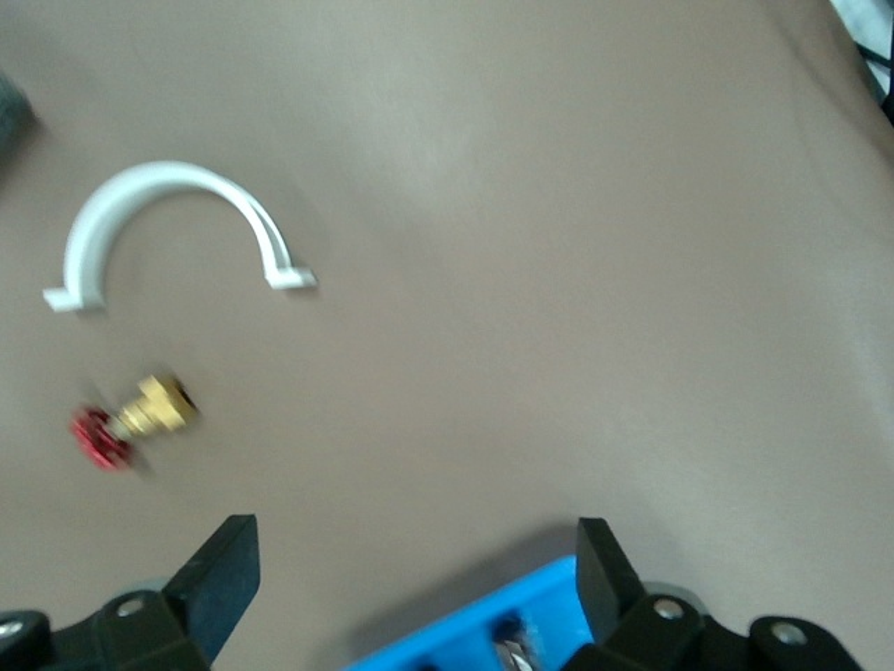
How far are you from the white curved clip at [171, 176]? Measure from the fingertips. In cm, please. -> 34.7 centimeters away.
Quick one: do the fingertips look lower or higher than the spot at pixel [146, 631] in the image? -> The fingertips are higher in the image.
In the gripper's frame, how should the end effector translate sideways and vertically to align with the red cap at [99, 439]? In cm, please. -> It's 24.9 centimeters to the left and 3.0 centimeters down.
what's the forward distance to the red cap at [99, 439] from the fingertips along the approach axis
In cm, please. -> That'd be 22.9 centimeters.
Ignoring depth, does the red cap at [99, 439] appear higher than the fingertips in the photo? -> Yes.
